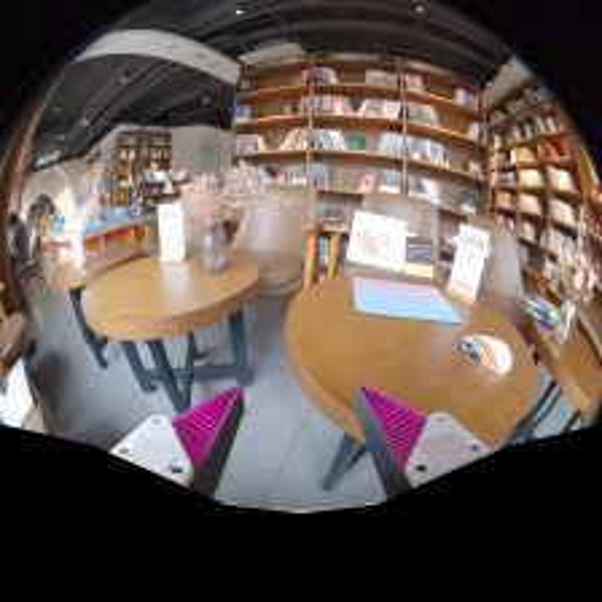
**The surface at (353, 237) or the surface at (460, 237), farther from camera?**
surface at (353, 237)

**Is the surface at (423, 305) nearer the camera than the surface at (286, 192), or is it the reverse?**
surface at (423, 305)

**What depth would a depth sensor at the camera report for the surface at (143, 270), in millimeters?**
662

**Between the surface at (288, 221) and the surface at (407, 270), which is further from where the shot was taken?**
surface at (288, 221)

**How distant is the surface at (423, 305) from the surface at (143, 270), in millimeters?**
852

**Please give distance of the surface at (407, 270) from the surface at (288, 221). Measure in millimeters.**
696

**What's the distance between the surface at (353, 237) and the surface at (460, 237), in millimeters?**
642

